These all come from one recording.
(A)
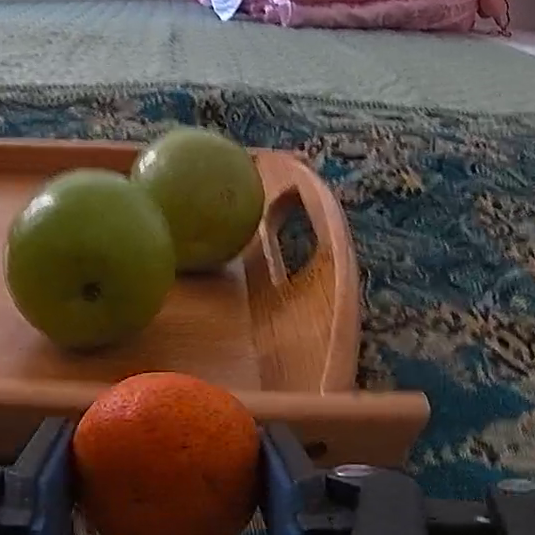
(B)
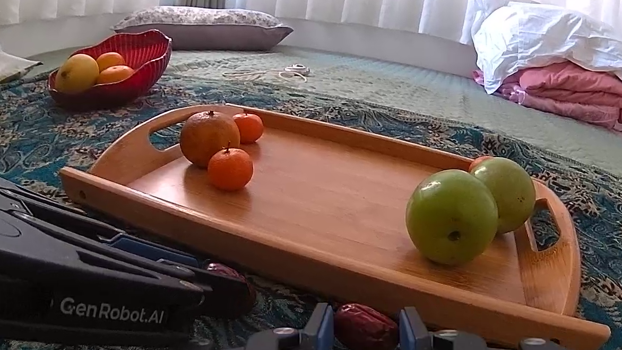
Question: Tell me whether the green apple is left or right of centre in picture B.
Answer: right

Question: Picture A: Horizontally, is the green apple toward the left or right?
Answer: left

